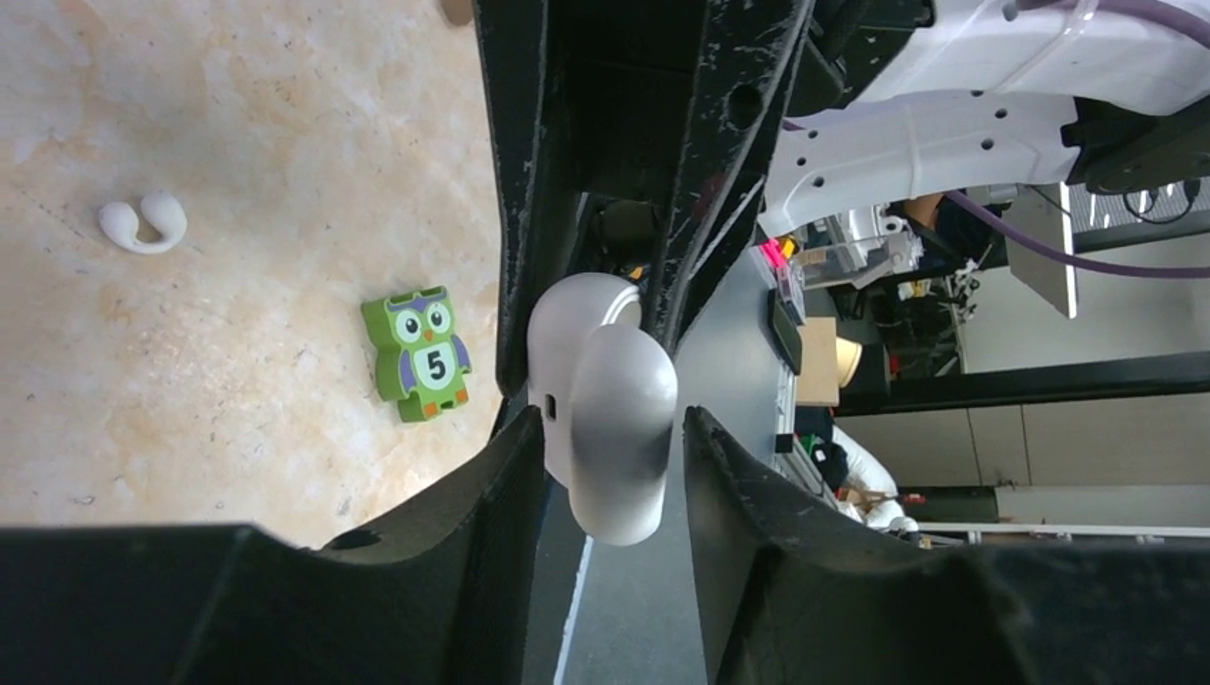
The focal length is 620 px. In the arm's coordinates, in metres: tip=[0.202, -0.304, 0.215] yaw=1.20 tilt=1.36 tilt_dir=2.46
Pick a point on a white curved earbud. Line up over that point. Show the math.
White curved earbud: pixel (167, 219)
Going straight down, the gripper lands at: (215, 473)
Error right in the image ≈ -0.045 m
Error up in the image ≈ 0.094 m
Image right, in the arm's axes = (cos(yaw), sin(yaw)) = (cos(1.20), sin(1.20)) = (0.362, 0.932)
Image up, in the arm's axes = (-sin(yaw), cos(yaw)) = (-0.932, 0.362)
Move = error right × image right + error up × image up = -0.045 × (0.362, 0.932) + 0.094 × (-0.932, 0.362) = (-0.104, -0.008) m
Target = tip + move = (0.202, -0.304) + (-0.104, -0.008) = (0.098, -0.312) m
Distance to move = √((-0.104)² + (-0.008)²) = 0.104 m
Lined up before moving (within 0.02 m)? 0.104 ≥ 0.02, so no
